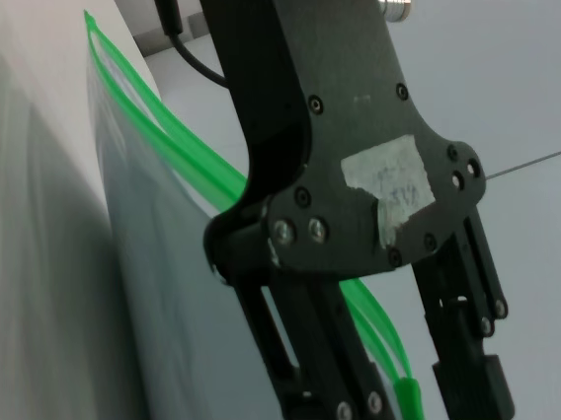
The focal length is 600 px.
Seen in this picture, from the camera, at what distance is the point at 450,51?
0.636 metres

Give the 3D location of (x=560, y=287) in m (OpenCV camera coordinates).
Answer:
(0.222, 0.062, 0.478)

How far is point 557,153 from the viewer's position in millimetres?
543

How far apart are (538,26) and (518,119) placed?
12.9cm

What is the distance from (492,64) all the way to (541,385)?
12.84 inches

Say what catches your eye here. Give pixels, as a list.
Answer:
- zipper (158, 110)

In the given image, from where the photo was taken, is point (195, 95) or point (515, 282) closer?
point (515, 282)

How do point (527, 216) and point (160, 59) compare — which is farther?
point (160, 59)

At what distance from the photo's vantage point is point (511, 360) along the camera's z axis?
18.07 inches

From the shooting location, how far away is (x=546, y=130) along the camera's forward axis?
1.823 feet

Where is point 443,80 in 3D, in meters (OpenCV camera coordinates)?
(0.168, -0.133, 0.617)

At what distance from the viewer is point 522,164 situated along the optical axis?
545mm

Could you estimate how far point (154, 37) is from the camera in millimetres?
773

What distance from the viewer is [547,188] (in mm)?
525

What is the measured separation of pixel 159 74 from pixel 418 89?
0.333m

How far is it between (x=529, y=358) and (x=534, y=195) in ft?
0.480

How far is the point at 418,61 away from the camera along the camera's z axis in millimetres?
639
